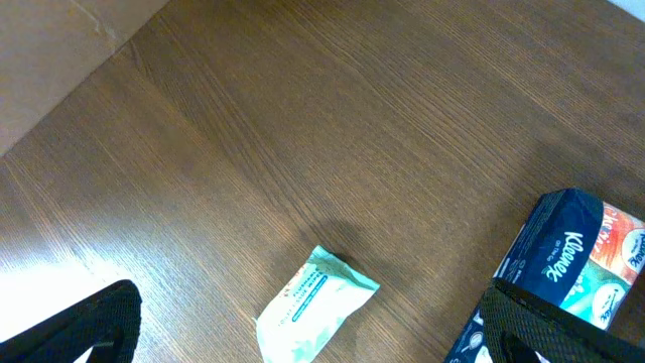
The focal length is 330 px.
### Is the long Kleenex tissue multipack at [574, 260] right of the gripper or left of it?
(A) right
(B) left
(A) right

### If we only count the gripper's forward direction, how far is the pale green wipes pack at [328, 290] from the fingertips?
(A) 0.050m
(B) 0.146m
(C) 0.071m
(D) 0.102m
(B) 0.146m

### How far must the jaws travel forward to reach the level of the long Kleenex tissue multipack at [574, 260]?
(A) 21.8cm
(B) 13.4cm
(B) 13.4cm

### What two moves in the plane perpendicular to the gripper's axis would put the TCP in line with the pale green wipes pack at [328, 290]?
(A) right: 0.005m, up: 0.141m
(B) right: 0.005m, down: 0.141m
(B) right: 0.005m, down: 0.141m

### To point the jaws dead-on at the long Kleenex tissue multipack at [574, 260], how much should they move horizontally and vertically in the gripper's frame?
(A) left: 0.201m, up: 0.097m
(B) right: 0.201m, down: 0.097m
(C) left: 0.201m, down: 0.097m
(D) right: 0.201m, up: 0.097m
(B) right: 0.201m, down: 0.097m

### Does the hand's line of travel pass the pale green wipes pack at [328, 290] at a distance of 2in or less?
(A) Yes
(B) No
(B) No

